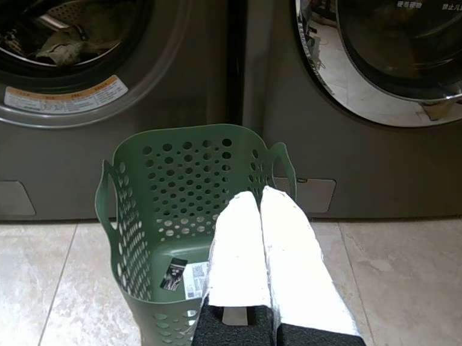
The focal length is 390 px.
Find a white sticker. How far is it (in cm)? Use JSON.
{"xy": [87, 100], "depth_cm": 74.3}
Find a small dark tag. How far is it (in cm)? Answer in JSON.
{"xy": [172, 278], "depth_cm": 88.3}
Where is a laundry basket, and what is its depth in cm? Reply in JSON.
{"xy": [180, 169], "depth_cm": 80.7}
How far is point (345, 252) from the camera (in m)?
0.949
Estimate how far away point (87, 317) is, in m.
0.818
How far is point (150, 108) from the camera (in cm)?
77.7
